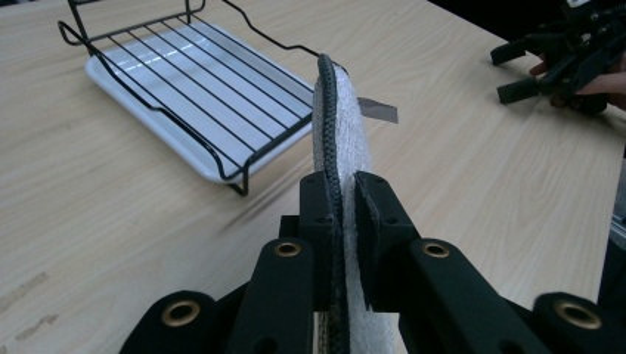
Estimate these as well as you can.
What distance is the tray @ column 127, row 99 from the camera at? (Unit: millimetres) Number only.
258
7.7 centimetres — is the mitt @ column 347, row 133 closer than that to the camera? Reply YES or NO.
NO.
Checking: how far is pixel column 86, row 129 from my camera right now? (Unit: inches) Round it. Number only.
10
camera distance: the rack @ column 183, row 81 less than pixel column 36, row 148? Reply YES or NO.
NO.
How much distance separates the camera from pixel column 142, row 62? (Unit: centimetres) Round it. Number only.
30
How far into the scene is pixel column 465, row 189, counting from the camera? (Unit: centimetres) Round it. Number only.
30
